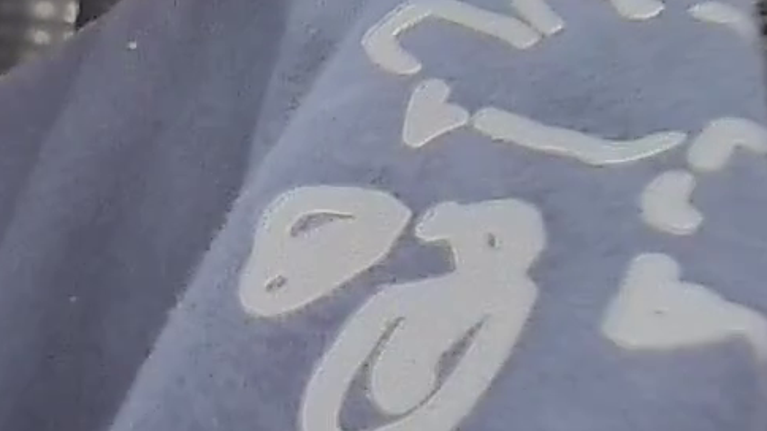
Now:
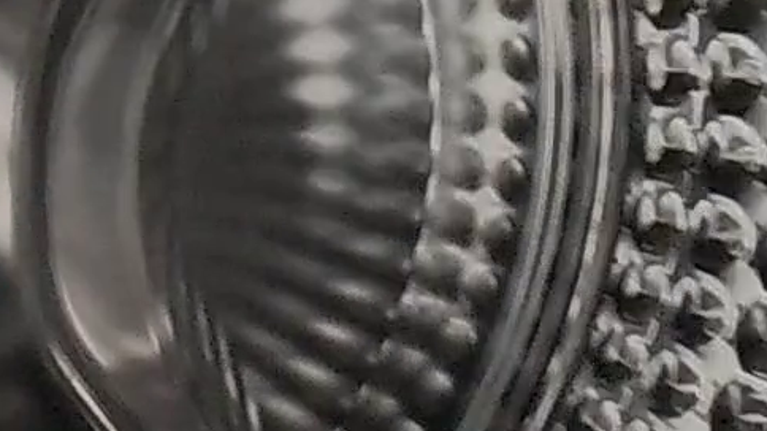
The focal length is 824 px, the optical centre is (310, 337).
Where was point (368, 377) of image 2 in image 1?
hidden
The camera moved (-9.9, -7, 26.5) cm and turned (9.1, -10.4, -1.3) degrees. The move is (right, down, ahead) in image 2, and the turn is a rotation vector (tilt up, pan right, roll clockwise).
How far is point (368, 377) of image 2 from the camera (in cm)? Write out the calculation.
Match in image 1: hidden, so can't triangulate
Depth by eye ≈ 31.6 cm
